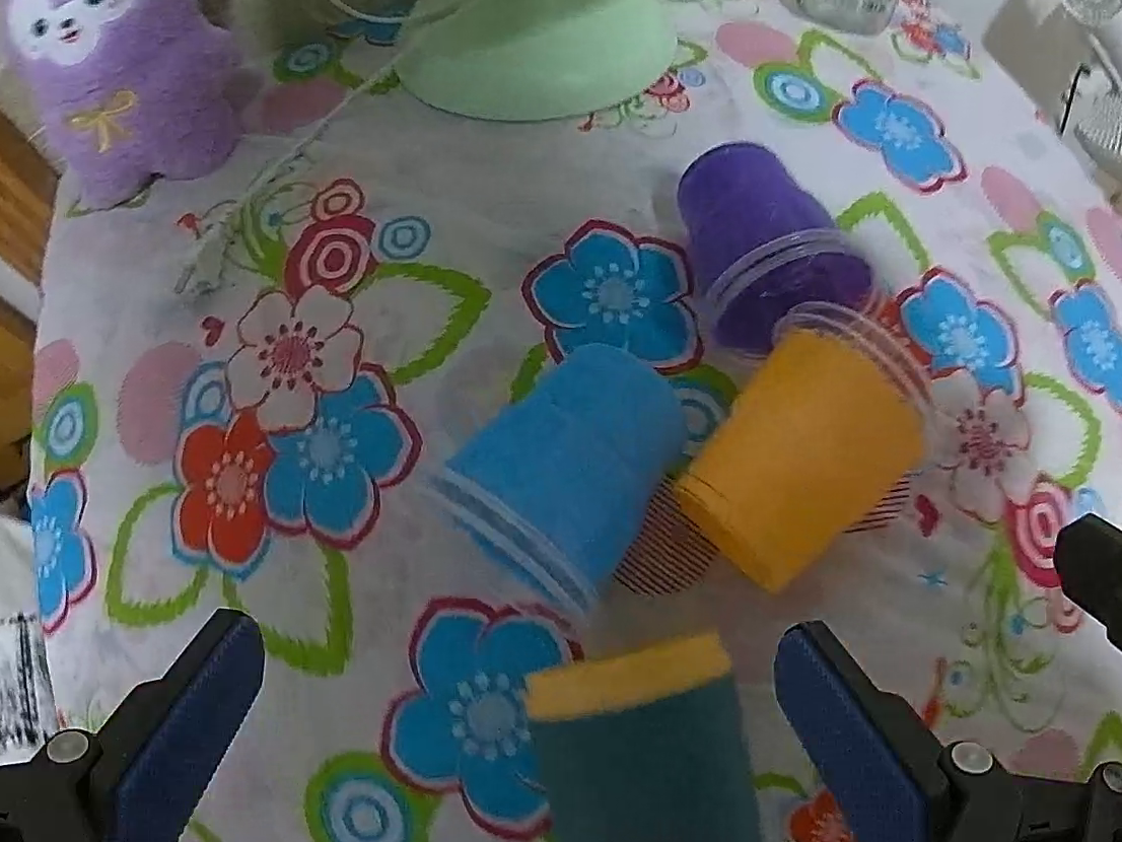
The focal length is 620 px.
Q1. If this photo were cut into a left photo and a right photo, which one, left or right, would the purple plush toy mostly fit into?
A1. Left.

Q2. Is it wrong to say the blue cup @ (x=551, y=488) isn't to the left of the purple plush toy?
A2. No.

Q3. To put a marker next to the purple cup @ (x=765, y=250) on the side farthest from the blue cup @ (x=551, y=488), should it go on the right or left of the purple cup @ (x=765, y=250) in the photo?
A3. Right.

